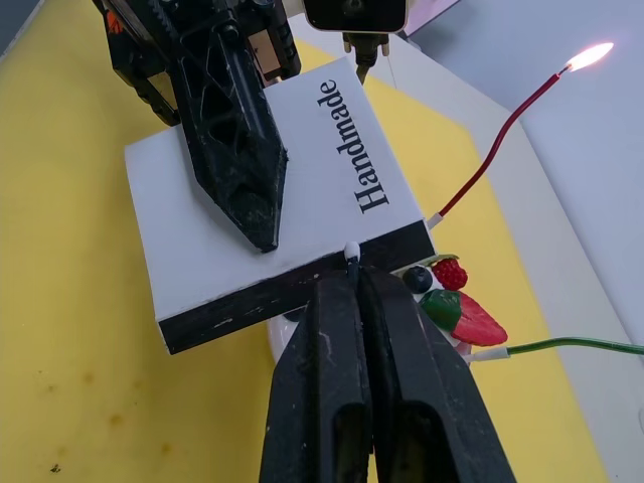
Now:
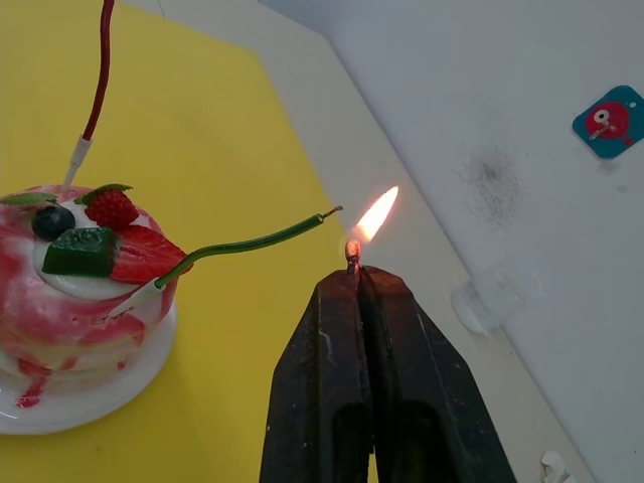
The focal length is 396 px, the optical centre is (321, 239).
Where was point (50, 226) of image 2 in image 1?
[417, 283]
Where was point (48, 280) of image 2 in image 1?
hidden
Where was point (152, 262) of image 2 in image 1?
[478, 327]
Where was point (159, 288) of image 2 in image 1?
[509, 355]
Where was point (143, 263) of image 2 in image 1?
[472, 326]
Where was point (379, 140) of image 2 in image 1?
[565, 225]
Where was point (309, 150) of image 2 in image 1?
[509, 227]
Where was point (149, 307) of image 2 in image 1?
hidden
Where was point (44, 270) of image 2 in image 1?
hidden
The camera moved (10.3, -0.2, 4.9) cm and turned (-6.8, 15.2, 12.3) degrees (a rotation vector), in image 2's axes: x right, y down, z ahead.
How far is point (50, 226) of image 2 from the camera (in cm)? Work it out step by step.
Same point in image 1: (417, 283)
Lens distortion: small
Without the rotation = (417, 283) rotated by (6.8, -15.2, -12.3) degrees = (313, 226)
Disparity in x = 313 − 50 = 263 px
Pixels from centre = 313 − 321 = -8 px
Depth = (focal length × move right − pixels from centre × move ahead) ÷ disparity = (396 × 10.3 − (-8) × 4.9) ÷ 263 = (4078.8 − (-39.2)) ÷ 263 = 4118 ÷ 263 = 15.7 cm
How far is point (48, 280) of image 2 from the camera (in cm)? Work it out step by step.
Same point in image 1: hidden, so can't triangulate
Estimated depth ≈ 15.1 cm
